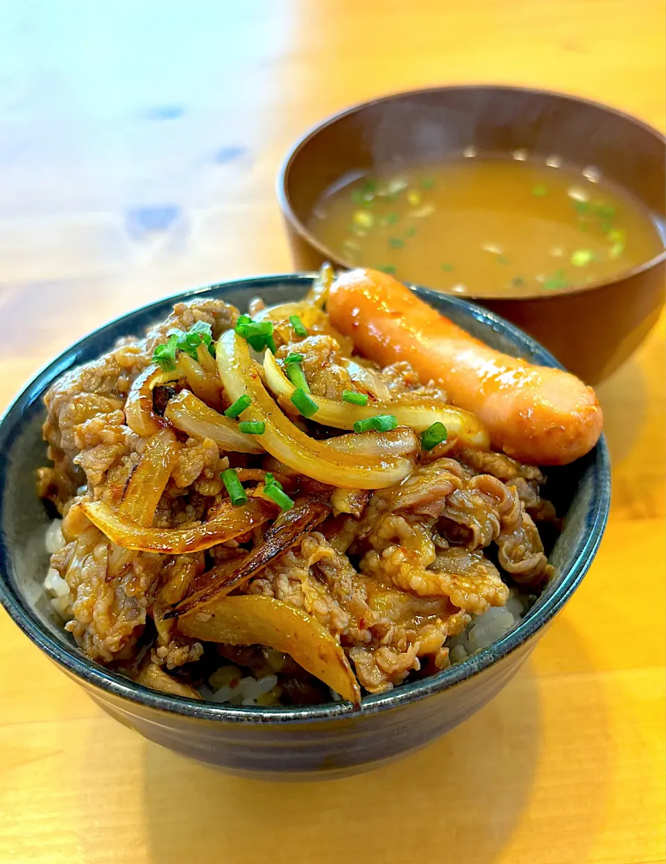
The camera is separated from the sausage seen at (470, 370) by 28.0 centimetres.
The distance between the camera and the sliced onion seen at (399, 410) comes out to 26.2 centimetres.
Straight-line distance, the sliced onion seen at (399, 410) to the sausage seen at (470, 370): 2.7 centimetres.
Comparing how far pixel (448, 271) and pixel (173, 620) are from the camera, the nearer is pixel (173, 620).
